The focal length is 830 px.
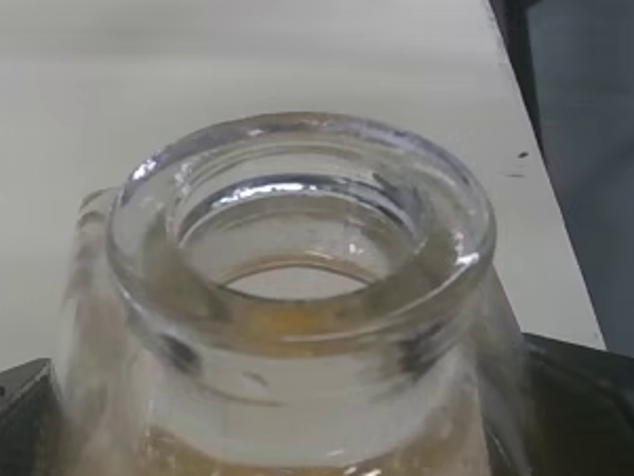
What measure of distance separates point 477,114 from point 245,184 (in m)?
0.202

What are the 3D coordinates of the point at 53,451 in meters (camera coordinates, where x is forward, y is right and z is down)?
(0.077, -0.025, 0.021)

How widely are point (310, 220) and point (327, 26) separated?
0.244 metres

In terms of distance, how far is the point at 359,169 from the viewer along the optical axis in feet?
0.313

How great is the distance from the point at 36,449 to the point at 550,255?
173mm

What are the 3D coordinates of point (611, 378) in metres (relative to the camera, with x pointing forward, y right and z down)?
(0.079, 0.027, 0.013)

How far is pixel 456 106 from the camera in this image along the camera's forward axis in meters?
0.284

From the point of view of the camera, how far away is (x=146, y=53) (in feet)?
1.007

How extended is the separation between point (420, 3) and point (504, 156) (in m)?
0.105

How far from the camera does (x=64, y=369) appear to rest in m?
0.084

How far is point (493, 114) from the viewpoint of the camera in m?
0.281

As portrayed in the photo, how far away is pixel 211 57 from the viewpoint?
30.7 centimetres

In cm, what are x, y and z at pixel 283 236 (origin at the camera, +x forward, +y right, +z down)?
(9.4, -0.4, 0.0)

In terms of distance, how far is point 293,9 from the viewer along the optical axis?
13.26 inches

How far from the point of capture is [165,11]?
334 millimetres

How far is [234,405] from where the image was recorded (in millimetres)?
76
